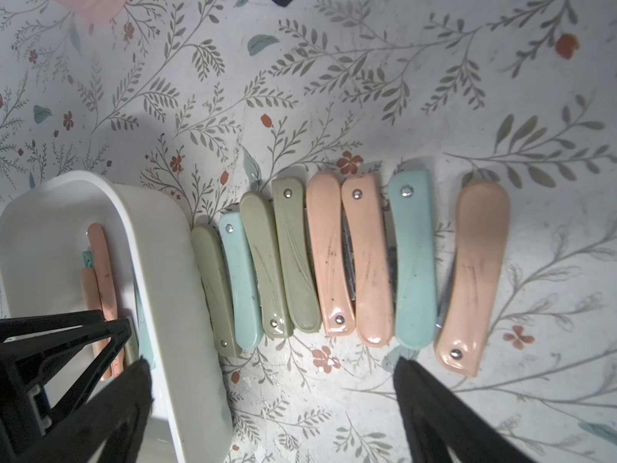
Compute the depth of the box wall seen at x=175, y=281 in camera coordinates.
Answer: About 170 millimeters
